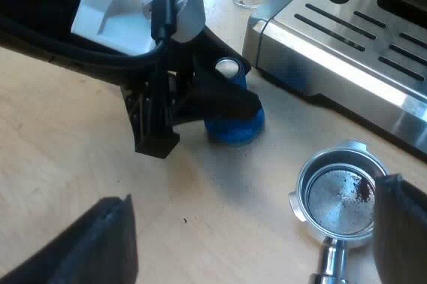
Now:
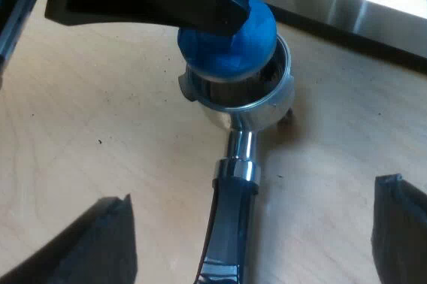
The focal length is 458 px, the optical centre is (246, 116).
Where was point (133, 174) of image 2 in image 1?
[217, 261]
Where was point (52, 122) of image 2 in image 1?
[137, 193]
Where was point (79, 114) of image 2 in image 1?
[162, 188]
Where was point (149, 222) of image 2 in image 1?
out of view
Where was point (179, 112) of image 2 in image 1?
[259, 202]
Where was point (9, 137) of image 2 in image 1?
[94, 202]
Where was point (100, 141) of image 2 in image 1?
[184, 220]
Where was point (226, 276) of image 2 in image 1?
out of view
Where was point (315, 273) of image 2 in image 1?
out of view
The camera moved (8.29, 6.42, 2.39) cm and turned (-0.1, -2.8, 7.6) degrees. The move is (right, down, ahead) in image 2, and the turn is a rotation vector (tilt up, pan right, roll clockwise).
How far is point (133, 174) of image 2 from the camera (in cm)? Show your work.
Match in image 1: (217, 261)
Lens distortion: small
Without the rotation = (217, 261) rotated by (0.1, 2.8, -7.6) degrees = (259, 261)
Shift in x = 259 - 133 = 126 px
Pixels from centre = 259 - 246 = 13 px
Depth = (focal length × move right - pixels from centre × move ahead) / shift = (458 × 8.29 - 13 × 2.39) / 126 = (3796.82 - 31.07) / 126 = 3765.75 / 126 = 29.9 cm
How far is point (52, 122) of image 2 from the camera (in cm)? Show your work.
Match in image 1: (137, 193)
Lens distortion: small
Without the rotation = (137, 193) rotated by (0.1, 2.8, -7.6) degrees = (171, 204)
Shift in x = 171 - 52 = 119 px
Pixels from centre = 171 - 246 = -75 px
Depth = (focal length × move right - pixels from centre × move ahead) / shift = (458 × 8.29 - (-75) × 2.39) / 119 = (3796.82 - (-179.25)) / 119 = 3976.07 / 119 = 33.4 cm
